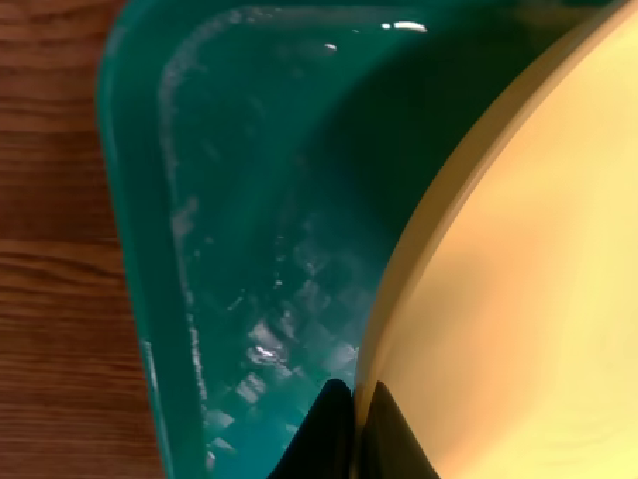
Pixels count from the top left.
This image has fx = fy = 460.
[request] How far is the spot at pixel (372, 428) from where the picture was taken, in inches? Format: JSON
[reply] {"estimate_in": 2.8}
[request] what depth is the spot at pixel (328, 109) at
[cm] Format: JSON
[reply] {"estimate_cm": 15.5}
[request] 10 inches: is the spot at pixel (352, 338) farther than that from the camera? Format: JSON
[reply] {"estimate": false}
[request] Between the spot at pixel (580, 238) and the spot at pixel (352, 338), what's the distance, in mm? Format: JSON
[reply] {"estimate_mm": 108}
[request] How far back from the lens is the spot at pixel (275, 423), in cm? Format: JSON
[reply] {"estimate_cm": 20.3}
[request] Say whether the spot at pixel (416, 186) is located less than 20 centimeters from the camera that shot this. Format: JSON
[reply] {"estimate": true}
